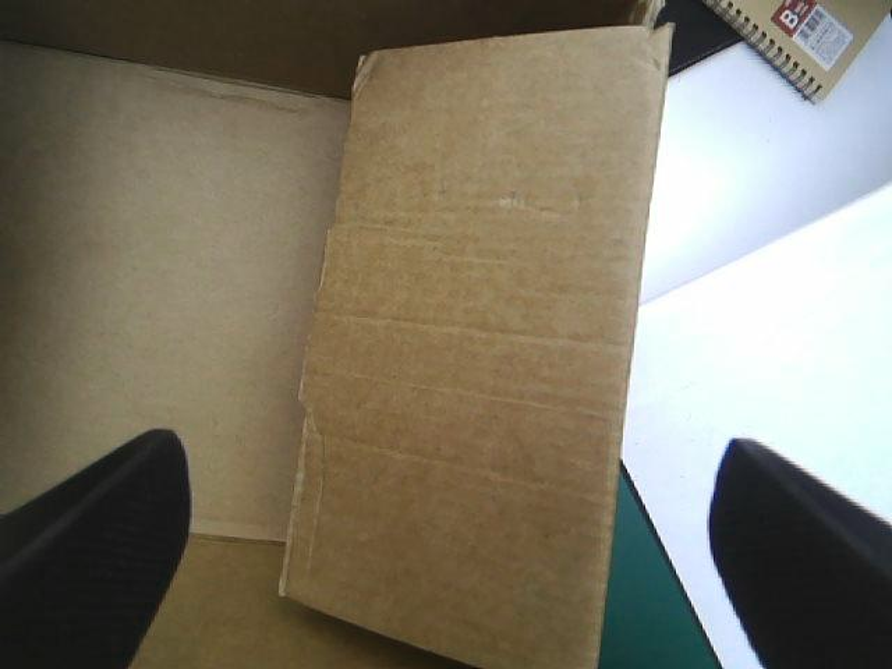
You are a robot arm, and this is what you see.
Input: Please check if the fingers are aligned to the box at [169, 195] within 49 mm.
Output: No
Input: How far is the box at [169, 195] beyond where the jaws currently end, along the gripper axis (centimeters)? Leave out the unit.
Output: 16.0
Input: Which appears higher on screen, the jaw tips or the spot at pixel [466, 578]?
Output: The jaw tips
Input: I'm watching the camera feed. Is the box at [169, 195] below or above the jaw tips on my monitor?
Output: Above
